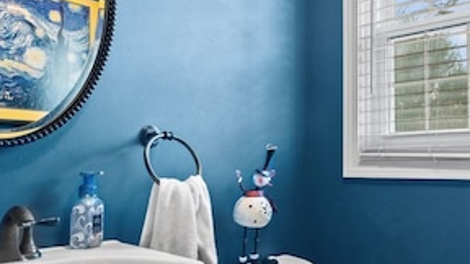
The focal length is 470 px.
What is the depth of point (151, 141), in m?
1.364
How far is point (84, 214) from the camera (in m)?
1.163
